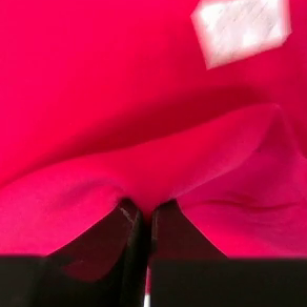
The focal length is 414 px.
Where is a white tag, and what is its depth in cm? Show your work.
Position in the image: (242, 20)
Edge pixels: (198, 35), (289, 8)
Size in pixels = sqrt((289 - 198)**2 + (35 - 8)**2) = 95 px
Real size ~ 4.4 cm
Depth = focal length * real size / size in pixels = 414 * 4.4 / 95 = 19.2 cm
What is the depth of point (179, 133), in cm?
19.5
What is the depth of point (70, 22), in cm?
18.7
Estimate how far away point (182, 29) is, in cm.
18.9
